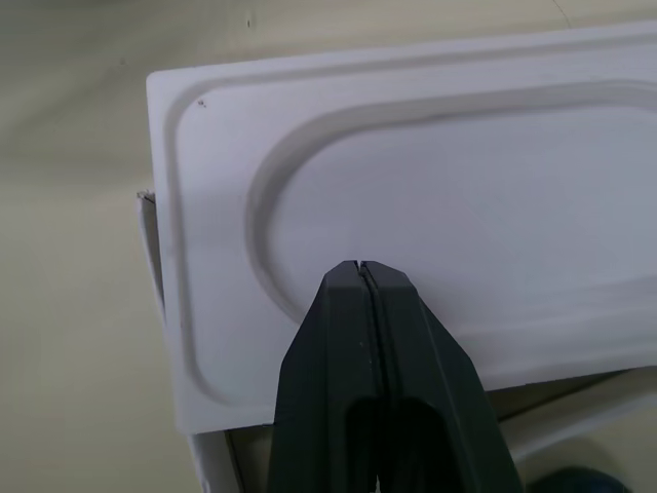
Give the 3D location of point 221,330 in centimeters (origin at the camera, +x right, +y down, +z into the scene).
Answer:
(-2.4, 2.0, 9.5)

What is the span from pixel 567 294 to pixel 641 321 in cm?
1.7

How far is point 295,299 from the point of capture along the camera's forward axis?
0.330 ft

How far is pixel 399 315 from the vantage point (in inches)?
2.76

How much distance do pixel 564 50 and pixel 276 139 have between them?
0.295 feet

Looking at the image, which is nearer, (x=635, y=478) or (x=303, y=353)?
(x=303, y=353)

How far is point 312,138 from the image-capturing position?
0.110 meters

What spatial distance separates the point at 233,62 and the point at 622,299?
5.19 inches

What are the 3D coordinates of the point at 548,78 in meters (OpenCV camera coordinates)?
(0.065, -0.048, 0.116)

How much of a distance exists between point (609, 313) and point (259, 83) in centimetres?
11.3

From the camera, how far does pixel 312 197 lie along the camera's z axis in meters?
0.107

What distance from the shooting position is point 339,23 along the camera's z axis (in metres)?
0.138

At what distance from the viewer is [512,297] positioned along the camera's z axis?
10.1 cm

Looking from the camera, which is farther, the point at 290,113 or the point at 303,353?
the point at 290,113

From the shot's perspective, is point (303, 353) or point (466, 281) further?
point (466, 281)

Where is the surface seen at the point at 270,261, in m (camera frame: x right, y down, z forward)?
(-0.013, 0.004, 0.103)

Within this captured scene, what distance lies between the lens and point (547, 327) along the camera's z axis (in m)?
0.098

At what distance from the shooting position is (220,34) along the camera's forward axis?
0.139m

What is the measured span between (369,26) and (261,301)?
10.2 centimetres

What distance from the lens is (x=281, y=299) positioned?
0.326 feet
